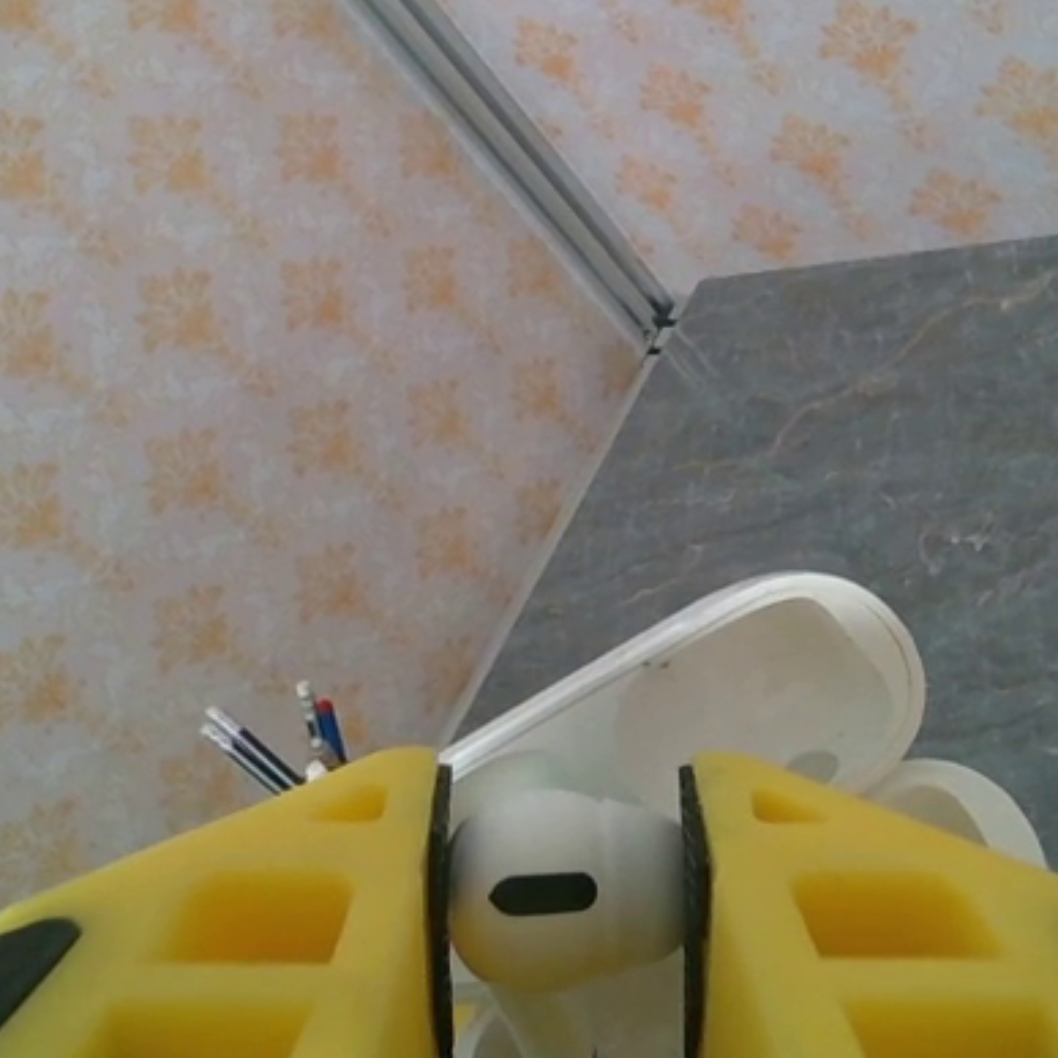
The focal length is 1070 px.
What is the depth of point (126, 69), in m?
0.621
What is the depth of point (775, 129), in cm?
68.1
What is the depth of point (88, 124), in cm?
60.7
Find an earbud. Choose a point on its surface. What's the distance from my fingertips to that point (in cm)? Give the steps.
Where the fingertips would meet: at (579, 806), depth ~ 9.3 cm
Earbud: at (568, 884), depth ~ 8.3 cm
Forward = object depth - fingertip depth = 8.3 - 9.3 = -1.0 cm
Right of the fingertips ~ -0.1 cm
Down from the fingertips ~ 0.2 cm
Total distance = sqrt(forward**2 + right**2 + down**2) = sqrt((-1.0)**2 + (-0.1)**2 + 0.2**2) = 1.0 cm
